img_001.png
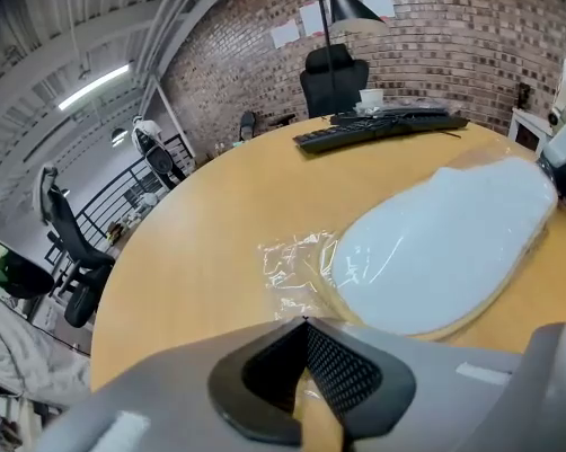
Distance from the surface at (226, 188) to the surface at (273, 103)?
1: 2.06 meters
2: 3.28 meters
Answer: 1
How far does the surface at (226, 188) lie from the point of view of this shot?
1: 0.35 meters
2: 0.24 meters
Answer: 1
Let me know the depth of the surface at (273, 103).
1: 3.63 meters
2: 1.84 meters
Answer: 2
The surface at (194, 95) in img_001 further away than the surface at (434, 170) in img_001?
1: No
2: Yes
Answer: 2
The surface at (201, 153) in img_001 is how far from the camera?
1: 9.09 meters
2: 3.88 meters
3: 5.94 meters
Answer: 2
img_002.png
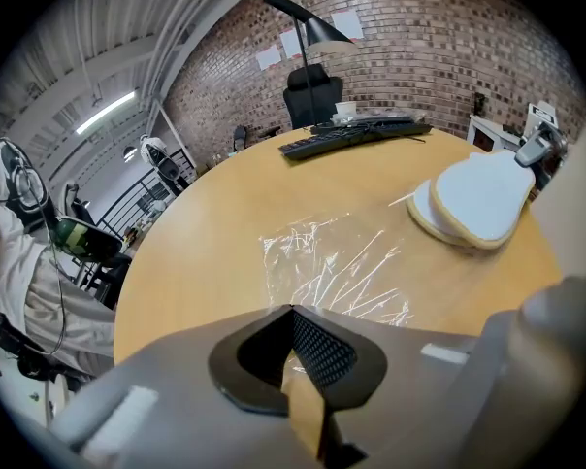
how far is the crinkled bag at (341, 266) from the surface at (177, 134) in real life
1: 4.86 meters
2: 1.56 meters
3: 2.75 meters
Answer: 1
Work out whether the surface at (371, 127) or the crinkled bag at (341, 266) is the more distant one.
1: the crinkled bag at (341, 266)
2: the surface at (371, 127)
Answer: 2
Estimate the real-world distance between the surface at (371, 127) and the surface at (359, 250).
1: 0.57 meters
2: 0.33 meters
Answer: 2
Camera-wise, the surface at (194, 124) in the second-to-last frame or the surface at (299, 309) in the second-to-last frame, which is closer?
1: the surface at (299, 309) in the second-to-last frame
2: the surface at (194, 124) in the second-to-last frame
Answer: 1
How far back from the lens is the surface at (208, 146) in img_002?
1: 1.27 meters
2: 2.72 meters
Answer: 2
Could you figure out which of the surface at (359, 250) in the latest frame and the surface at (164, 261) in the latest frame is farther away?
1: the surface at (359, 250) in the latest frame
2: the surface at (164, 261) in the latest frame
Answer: 2
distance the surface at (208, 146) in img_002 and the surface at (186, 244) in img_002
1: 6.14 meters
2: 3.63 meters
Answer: 2
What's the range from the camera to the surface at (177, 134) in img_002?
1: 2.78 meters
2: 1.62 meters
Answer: 1
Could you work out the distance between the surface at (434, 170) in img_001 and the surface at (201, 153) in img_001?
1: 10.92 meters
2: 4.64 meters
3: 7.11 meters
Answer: 2
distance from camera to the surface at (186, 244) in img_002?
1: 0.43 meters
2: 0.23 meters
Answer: 2
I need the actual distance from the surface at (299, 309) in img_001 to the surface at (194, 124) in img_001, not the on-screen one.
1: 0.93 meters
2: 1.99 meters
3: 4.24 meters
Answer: 3
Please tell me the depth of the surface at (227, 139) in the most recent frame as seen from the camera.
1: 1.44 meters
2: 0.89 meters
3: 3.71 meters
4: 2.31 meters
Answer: 4
